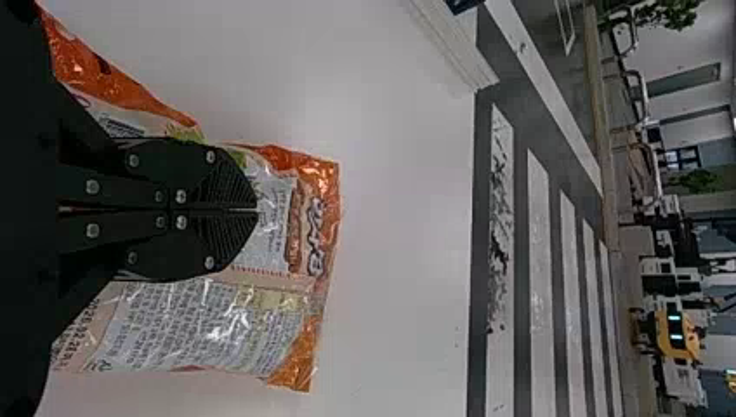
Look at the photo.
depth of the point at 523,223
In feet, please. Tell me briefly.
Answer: 9.6 feet or so.
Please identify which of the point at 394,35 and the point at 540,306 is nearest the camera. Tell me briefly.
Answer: The point at 394,35.
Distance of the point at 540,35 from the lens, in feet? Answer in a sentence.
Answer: I'd say 13.9 feet.
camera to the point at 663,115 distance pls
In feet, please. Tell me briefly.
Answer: Roughly 37.0 feet from the viewpoint.
